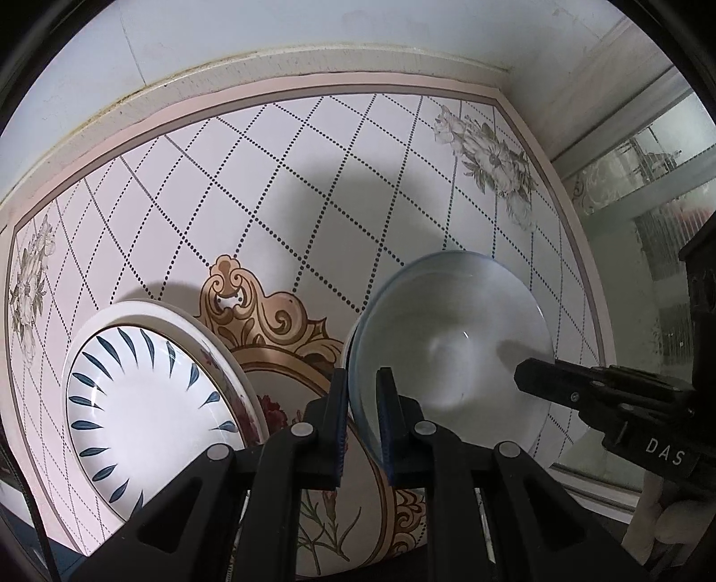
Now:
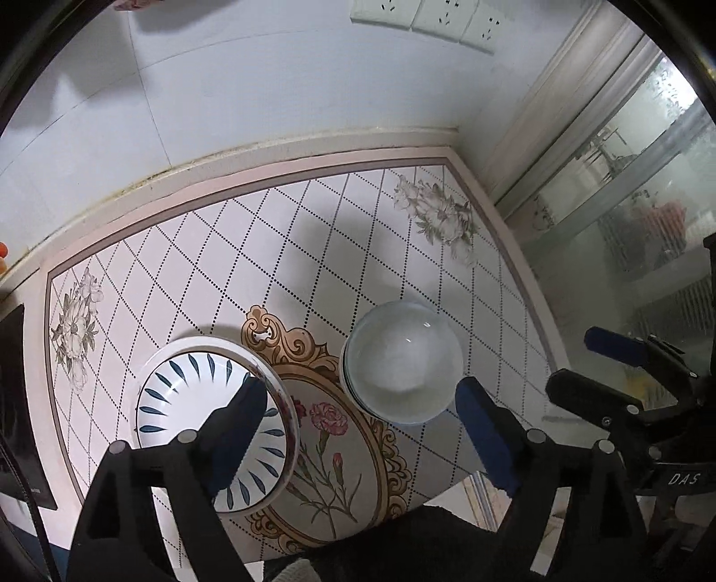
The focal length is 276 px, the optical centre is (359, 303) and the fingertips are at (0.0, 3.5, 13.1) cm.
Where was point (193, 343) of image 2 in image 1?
[129, 311]
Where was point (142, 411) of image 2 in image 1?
[73, 402]
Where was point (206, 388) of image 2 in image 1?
[146, 378]
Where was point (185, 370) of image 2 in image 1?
[118, 350]
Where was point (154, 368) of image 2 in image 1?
[82, 344]
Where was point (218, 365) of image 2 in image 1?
[157, 348]
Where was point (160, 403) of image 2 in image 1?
[93, 392]
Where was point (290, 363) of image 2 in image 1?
[268, 346]
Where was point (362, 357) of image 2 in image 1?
[381, 347]
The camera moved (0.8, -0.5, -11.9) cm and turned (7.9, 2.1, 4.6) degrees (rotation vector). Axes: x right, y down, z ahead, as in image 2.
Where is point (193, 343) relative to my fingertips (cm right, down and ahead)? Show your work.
Match in image 1: (129, 311)
Lens distortion: too large to triangulate
Estimated depth: about 25.4 cm
Right of the camera: about -17.7 cm
Down from the camera: about 4.3 cm
Offset = (right, down, depth) - fingertips = (-17.7, 4.3, 25.4) - (0.0, 3.5, 13.1) = (-17.7, 0.8, 12.3) cm
Between the fingers? no
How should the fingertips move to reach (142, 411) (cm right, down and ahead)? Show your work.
Match in image 1: (73, 402)
Lens distortion: too large to triangulate
Estimated depth: about 21.4 cm
Right of the camera: about -23.9 cm
Down from the camera: about 11.9 cm
Offset = (right, down, depth) - fingertips = (-23.9, 11.9, 21.4) - (0.0, 3.5, 13.1) = (-23.9, 8.4, 8.3) cm
Between the fingers? no
